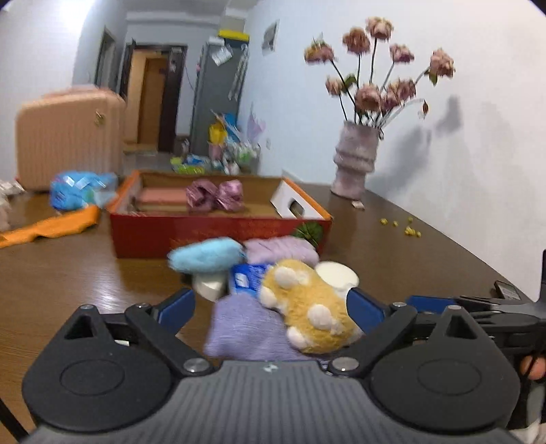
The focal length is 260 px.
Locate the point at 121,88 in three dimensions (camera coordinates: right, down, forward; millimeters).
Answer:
(-2527, -2323, 3266)

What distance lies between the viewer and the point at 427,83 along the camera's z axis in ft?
2.101

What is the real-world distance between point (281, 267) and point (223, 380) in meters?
0.178

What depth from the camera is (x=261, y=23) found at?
2.112 metres

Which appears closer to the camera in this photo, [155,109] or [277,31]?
[277,31]

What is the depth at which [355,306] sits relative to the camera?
5.29 inches

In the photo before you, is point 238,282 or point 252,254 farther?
point 252,254

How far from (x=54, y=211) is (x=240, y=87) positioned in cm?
287.3

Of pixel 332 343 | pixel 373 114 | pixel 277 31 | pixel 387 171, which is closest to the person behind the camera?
pixel 332 343

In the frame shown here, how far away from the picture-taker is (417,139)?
72.4 cm

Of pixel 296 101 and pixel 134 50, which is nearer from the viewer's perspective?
pixel 296 101

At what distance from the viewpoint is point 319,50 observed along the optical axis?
0.462 m

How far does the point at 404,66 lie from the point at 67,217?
3.625 ft

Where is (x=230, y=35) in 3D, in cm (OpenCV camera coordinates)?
(-51.9, -236.2, 246.4)

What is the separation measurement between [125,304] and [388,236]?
0.529m

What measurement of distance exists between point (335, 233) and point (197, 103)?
2.815 metres

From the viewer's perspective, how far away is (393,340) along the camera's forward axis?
67 millimetres

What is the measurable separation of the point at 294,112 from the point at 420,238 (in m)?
1.303

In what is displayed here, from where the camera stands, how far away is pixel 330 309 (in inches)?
7.80

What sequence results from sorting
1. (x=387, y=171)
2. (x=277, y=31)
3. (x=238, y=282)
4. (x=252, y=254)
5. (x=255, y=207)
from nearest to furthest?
1. (x=238, y=282)
2. (x=252, y=254)
3. (x=255, y=207)
4. (x=387, y=171)
5. (x=277, y=31)

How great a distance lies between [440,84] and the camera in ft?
1.946

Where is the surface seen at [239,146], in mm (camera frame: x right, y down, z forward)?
(-287, -692, 2095)

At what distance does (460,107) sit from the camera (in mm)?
545
